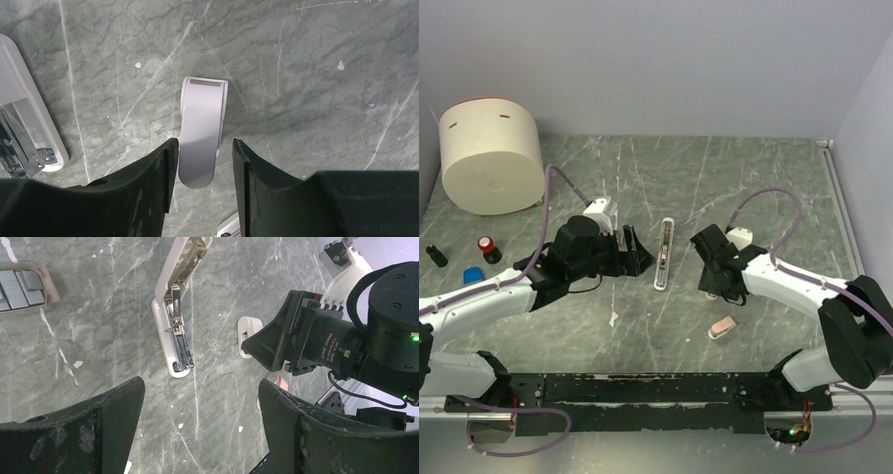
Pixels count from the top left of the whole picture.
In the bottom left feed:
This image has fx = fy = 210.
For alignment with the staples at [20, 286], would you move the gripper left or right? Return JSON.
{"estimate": "left"}
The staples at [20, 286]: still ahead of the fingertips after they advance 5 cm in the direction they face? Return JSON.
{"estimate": true}
